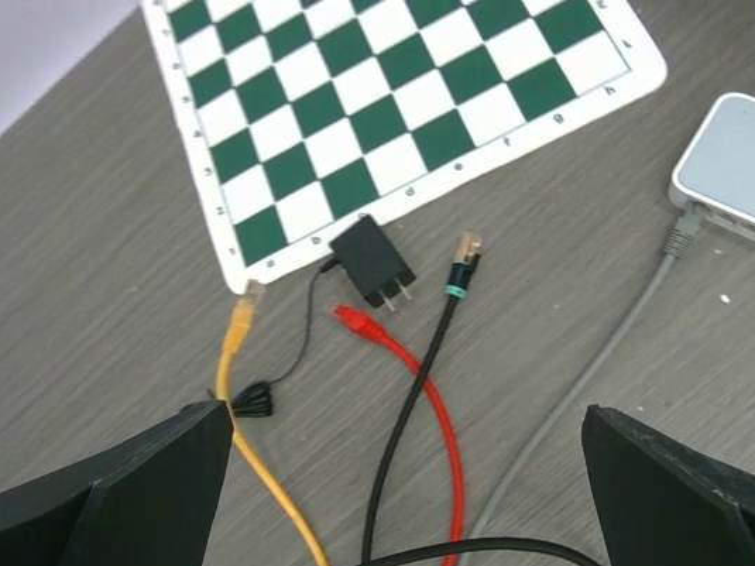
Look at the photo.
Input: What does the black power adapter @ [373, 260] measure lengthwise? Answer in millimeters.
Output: ~55 mm
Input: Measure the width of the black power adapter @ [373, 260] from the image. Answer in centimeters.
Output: ~3.4 cm
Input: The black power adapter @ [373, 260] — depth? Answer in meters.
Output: ~0.391 m
